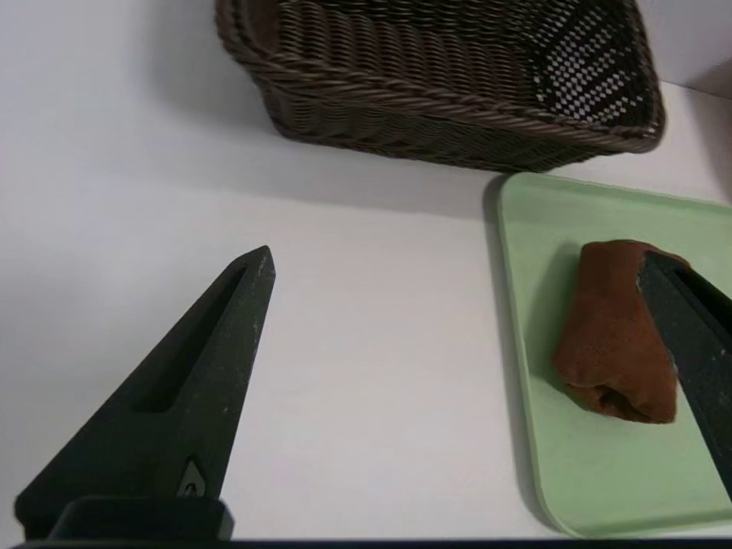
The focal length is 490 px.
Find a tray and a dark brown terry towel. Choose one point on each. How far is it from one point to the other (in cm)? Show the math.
Tray: pixel (627, 483), depth ≈ 33.0 cm
Dark brown terry towel: pixel (614, 367), depth ≈ 30.3 cm
Offset across the image ≈ 8.6 cm
Depth offset = 33.0 − 30.3 = 2.7 cm
Distance = √(offset across the image² + depth offset²) = √(8.6² + 2.7²) = 9.0 cm
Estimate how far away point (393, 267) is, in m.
0.339
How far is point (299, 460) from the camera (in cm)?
27.3
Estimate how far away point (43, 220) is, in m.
0.278
